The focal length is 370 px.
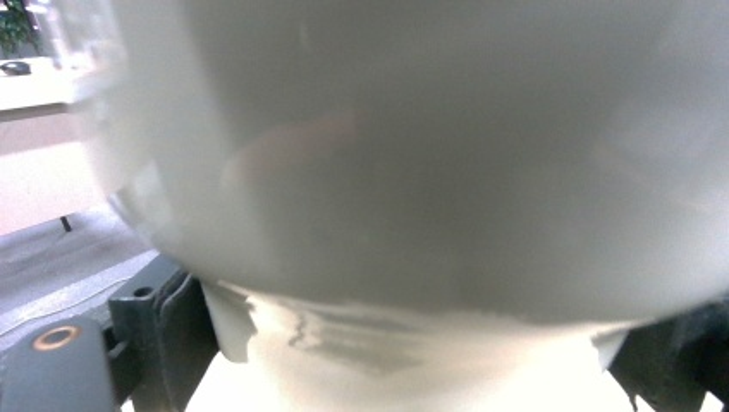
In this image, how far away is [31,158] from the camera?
44.99 inches

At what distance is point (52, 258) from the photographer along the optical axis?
162.1 centimetres

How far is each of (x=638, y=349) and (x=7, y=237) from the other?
243.3cm

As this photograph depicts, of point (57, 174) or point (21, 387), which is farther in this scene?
point (57, 174)

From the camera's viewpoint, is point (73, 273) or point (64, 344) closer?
point (64, 344)

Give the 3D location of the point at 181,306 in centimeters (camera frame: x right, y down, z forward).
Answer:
(-3.6, 2.0, 7.3)

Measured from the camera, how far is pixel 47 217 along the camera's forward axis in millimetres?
1221

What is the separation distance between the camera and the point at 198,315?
7.9cm

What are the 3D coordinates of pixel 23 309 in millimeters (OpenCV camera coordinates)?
(-1250, 380, 1357)

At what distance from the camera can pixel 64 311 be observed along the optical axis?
1344 mm

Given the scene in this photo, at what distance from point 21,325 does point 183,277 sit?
1726 millimetres

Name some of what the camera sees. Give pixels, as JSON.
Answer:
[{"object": "tumbler", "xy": [413, 153]}]

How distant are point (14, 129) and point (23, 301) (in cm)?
70.3

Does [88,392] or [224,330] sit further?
[224,330]

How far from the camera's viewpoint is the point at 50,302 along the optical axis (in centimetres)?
138.5

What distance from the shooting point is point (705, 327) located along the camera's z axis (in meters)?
0.065

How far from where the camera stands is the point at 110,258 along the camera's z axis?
1.620m

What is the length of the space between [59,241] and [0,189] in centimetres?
75.0
